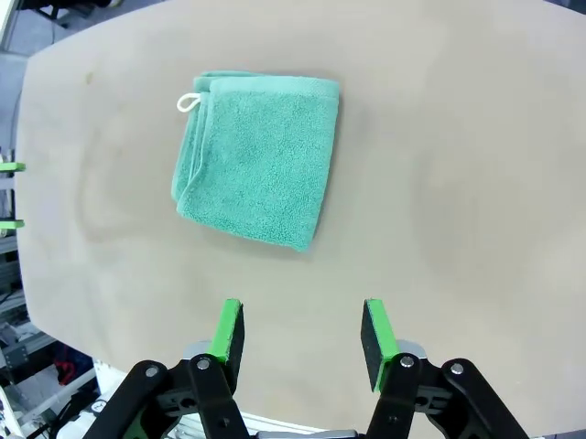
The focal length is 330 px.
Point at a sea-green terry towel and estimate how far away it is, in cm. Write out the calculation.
Position in the image: (251, 176)
Edges: (237, 234), (273, 76)
Apparent span = sqrt((273 - 237)^2 + (234 - 76)^2) = 162 px
True span ≈ 17.9 cm
Distance = focal length * true span / apparent span = 330 * 17.9 / 162 = 36.5 cm
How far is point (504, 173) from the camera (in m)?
0.31
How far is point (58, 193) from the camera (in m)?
0.48
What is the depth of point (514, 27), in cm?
27.3
